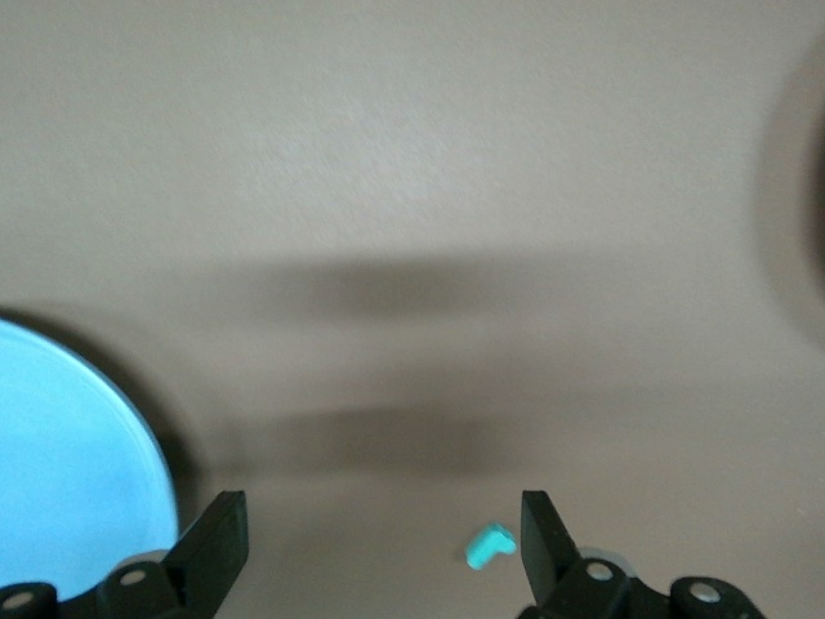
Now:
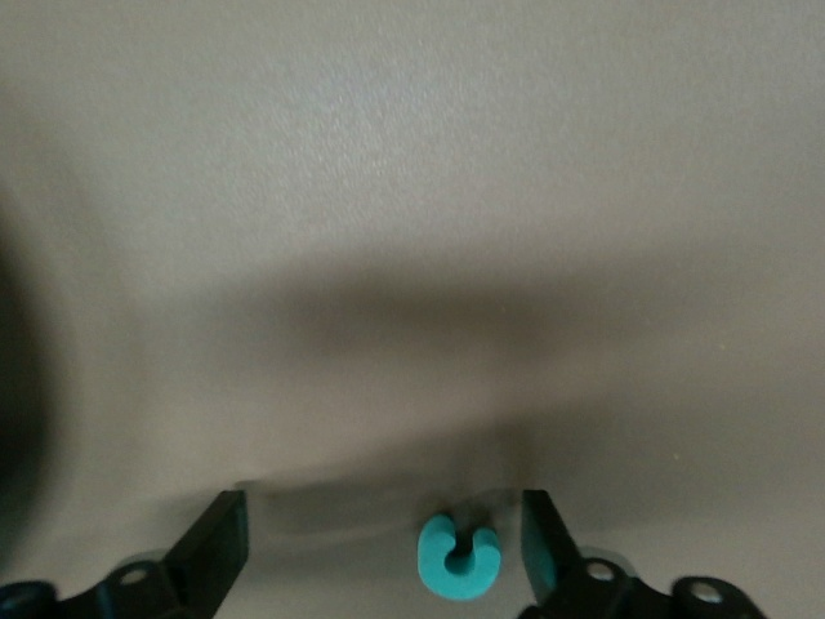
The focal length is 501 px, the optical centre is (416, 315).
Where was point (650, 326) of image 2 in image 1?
[521, 564]
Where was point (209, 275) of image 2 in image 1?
[300, 502]
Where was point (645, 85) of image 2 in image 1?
[541, 455]
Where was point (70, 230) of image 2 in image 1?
[230, 467]
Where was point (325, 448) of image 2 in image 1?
[340, 596]
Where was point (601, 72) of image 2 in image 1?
[522, 445]
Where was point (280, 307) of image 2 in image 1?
[334, 524]
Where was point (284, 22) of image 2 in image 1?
[371, 393]
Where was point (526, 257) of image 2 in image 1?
[466, 522]
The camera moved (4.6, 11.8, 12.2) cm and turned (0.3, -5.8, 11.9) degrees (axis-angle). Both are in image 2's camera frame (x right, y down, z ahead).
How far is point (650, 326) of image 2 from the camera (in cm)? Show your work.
Match in image 1: (521, 564)
Lens distortion: small
Corrected for the turn = (521, 564) rotated by (-0.3, 5.8, -11.9) degrees = (627, 542)
Parallax in y = 542 − 326 = 216 px
Pixels from centre = 542 − 315 = 227 px
Depth = (focal length × move down − pixels from centre × move ahead) ÷ parallax = (501 × 11.8 − 227 × 12.2) ÷ 216 = (5911.8 − 2769.4) ÷ 216 = 3142.4 ÷ 216 = 14.5 cm
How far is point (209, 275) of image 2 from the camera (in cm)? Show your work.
Match in image 1: (300, 502)
Lens distortion: small
Corrected for the turn = (300, 502) rotated by (-0.3, 5.8, -11.9) degrees = (392, 517)
Parallax in y = 517 − 275 = 242 px
Pixels from centre = 517 − 315 = 202 px
Depth = (focal length × move down − pixels from centre × move ahead) ÷ parallax = (501 × 11.8 − 202 × 12.2) ÷ 242 = (5911.8 − 2464.4) ÷ 242 = 3447.4 ÷ 242 = 14.2 cm
